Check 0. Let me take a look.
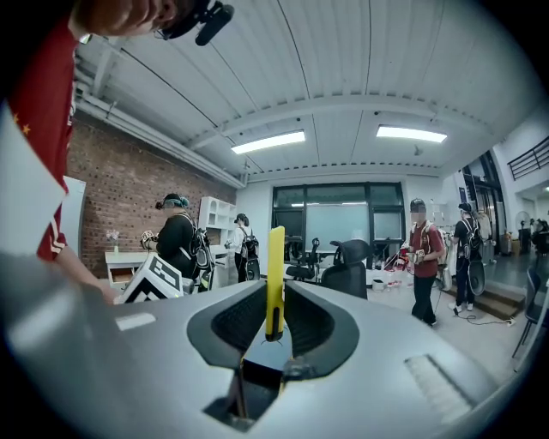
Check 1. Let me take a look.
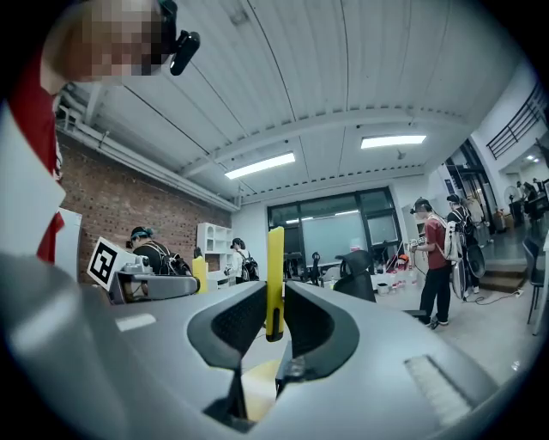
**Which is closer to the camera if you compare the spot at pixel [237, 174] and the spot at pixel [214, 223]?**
the spot at pixel [237, 174]

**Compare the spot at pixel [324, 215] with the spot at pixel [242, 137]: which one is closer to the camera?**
the spot at pixel [242, 137]

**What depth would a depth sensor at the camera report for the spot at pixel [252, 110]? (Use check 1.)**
1.32 m

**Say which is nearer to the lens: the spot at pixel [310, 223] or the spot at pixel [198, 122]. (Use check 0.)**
the spot at pixel [198, 122]

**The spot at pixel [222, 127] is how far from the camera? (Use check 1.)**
1.49 m

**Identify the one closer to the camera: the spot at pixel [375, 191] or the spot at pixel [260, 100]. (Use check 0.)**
the spot at pixel [260, 100]

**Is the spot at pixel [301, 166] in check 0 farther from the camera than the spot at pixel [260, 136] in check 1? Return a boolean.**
true

